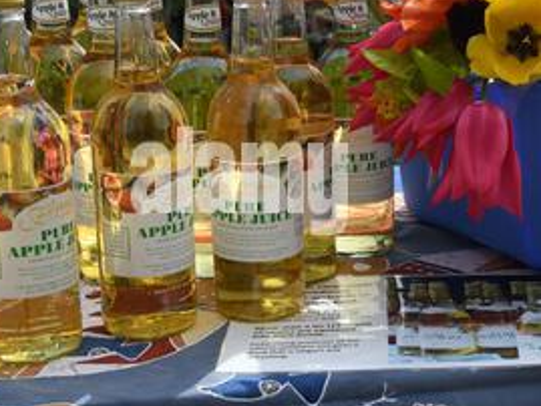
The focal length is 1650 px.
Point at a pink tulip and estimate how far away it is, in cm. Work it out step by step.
Location: (483, 163)
Endpoints: (481, 101), (481, 216)
Apparent size = 216 − 101 = 115 px
Actual size ≈ 9.5 cm
Distance = focal length × actual size ÷ apparent size = 1650 × 9.5 ÷ 115 = 136.3 cm
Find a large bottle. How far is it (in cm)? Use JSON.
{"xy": [21, 199], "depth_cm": 132.3}
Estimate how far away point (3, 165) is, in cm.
134.9
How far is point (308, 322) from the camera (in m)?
1.43
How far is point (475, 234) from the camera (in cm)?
160.6
